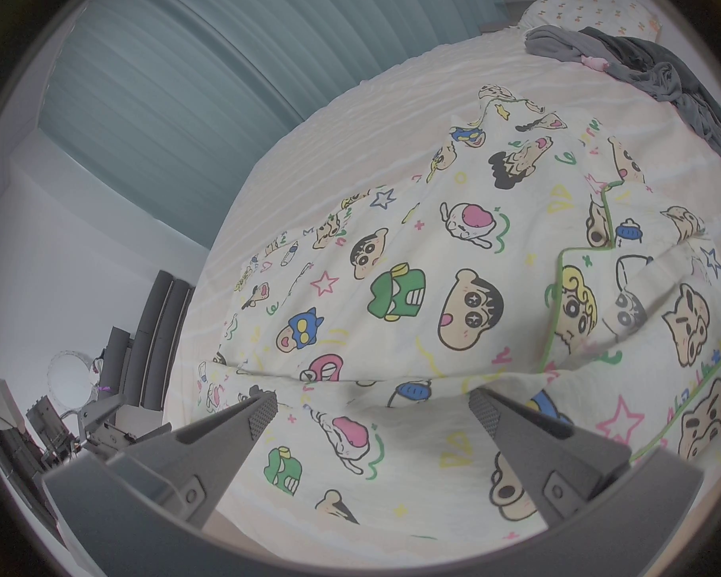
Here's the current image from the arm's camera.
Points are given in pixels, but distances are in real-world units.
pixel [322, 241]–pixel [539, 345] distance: 23 centimetres
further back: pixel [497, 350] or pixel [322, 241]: Pixel [322, 241]
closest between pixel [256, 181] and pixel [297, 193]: Pixel [297, 193]
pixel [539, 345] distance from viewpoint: 8 centimetres
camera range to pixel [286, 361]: 19 centimetres
